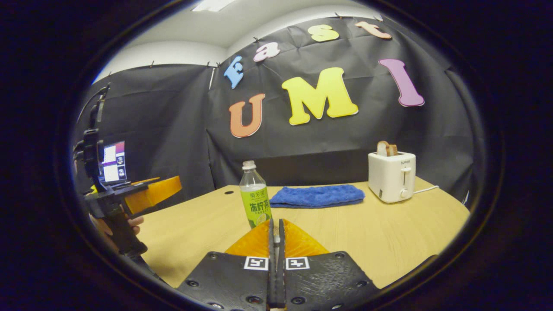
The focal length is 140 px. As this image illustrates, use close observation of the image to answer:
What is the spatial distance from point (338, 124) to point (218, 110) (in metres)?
0.918

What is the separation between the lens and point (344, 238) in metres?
0.235

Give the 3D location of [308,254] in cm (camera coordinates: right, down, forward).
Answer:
(2.1, 7.6, 7.2)

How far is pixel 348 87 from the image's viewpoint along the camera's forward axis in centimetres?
50.7

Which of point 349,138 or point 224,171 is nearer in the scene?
point 349,138

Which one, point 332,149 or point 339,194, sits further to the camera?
point 332,149

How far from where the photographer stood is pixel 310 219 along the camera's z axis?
35.9 centimetres

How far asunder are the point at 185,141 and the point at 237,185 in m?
0.585

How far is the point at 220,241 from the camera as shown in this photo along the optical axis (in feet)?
0.911

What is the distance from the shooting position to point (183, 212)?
0.473 meters

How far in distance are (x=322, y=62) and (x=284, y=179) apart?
0.776 metres

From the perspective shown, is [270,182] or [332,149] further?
[270,182]

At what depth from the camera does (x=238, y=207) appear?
0.511 metres

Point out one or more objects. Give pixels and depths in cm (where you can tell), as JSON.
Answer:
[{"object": "water bottle", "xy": [255, 196]}, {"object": "blue cloth", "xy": [317, 195], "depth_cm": 49.5}, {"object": "toaster", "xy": [392, 175], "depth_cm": 29.3}, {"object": "worktop", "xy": [389, 233]}]

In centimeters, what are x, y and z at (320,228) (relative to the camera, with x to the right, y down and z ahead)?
(10.9, 20.5, 30.2)

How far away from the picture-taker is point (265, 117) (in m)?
0.773

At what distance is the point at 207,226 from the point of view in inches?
14.01

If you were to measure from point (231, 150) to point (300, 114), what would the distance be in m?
0.537
